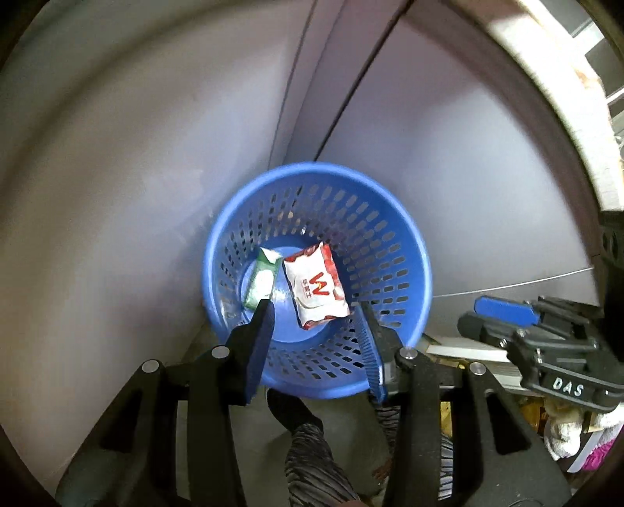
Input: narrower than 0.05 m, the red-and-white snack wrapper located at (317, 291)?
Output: No
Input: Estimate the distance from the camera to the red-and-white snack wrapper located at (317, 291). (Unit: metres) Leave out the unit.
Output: 0.424
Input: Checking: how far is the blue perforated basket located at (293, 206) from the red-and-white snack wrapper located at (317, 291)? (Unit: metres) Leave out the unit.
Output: 0.165
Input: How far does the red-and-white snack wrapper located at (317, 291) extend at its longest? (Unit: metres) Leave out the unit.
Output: 0.135
